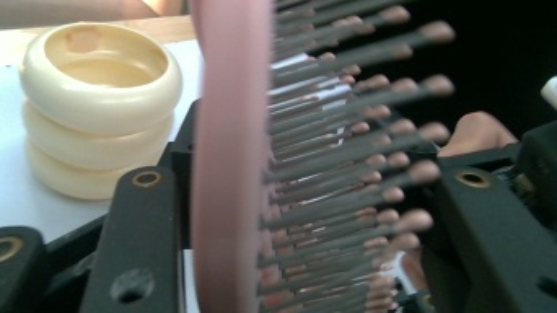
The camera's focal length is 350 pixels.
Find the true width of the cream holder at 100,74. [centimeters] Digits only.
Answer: 9.6
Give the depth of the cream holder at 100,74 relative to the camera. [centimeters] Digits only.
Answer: 27.7
